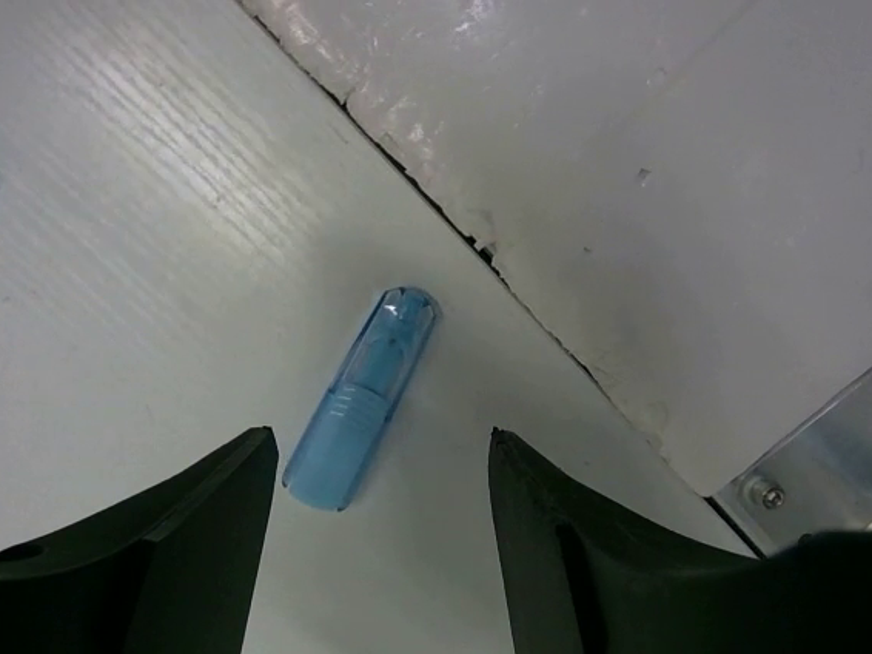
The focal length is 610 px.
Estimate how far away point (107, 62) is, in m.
0.19
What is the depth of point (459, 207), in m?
0.20
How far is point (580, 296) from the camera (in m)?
0.21
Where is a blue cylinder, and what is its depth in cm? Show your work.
Pixel: (361, 400)
Endpoints: (308, 505), (416, 289)
Apparent size = sqrt((416 - 308)**2 + (505 - 289)**2) = 241 px
True size ~ 8.6 cm
Distance = focal length * true size / apparent size = 610 * 8.6 / 241 = 21.8 cm
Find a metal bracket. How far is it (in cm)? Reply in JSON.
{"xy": [815, 455], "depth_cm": 21.2}
